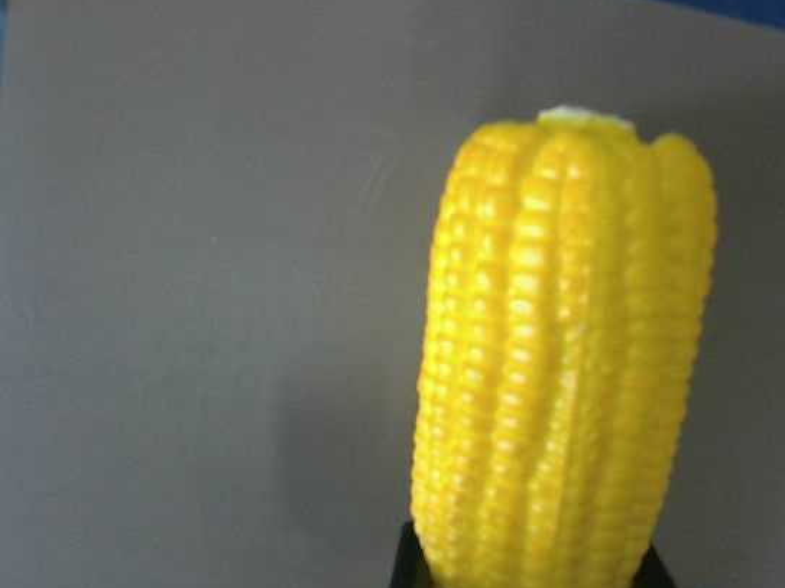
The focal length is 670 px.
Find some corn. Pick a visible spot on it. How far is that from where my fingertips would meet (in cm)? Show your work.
Where the fingertips would meet: at (518, 560), depth ≈ 16.0 cm
Corn: at (576, 230), depth ≈ 10.8 cm
Ahead = object depth - fingertip depth = 10.8 - 16.0 = -5.2 cm
Right of the fingertips ≈ 0.5 cm
Down from the fingertips ≈ -7.2 cm
Straight-line distance = sqrt(ahead^2 + right^2 + down^2) = sqrt((-5.2)^2 + 0.5^2 + (-7.2)^2) = 8.9 cm
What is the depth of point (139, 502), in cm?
15.6
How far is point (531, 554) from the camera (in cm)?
12.0
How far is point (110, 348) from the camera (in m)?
0.149
